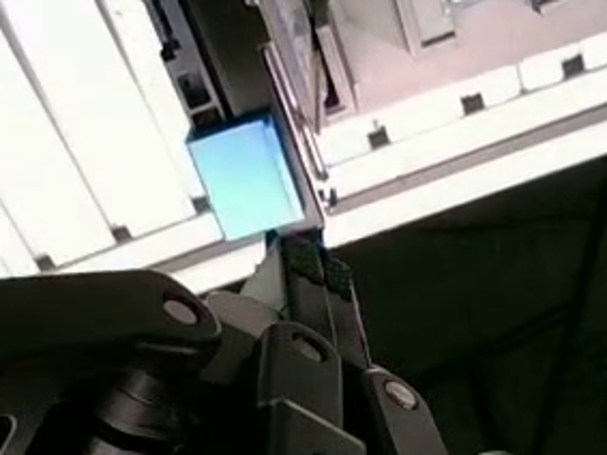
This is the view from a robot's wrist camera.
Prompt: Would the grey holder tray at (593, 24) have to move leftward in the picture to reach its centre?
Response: yes

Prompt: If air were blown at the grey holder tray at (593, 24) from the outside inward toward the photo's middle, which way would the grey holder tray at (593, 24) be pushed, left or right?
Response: left

